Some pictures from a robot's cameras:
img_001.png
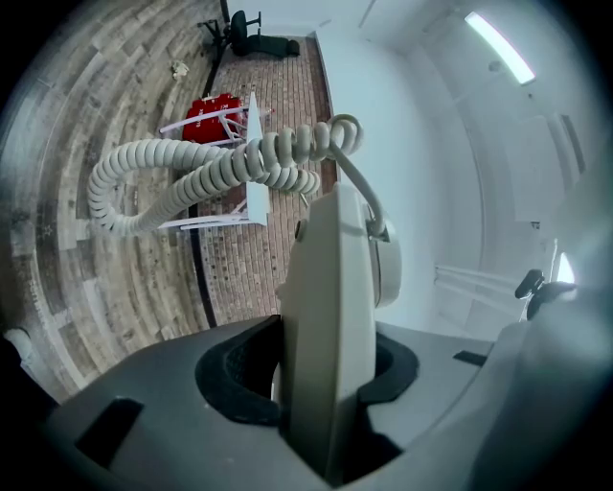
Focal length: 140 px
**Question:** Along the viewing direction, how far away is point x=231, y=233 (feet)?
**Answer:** 4.0 ft

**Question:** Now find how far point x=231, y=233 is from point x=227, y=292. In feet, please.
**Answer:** 1.9 ft

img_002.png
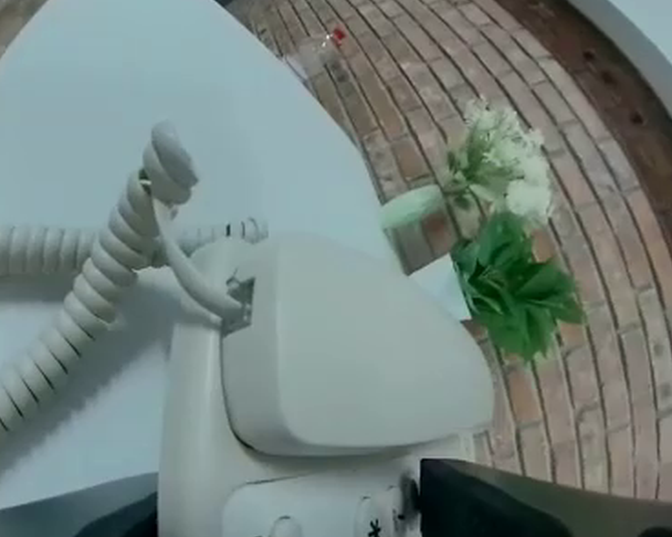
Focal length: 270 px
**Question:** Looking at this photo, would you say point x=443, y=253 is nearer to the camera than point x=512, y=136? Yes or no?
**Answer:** no

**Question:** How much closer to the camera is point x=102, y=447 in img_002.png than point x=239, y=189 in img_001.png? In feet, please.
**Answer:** 3.7 ft

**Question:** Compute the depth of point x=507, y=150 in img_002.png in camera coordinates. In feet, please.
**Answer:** 1.2 ft

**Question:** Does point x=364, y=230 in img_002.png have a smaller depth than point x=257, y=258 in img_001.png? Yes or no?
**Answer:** yes

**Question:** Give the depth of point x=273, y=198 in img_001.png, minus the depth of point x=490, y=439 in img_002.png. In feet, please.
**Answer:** 2.7 ft

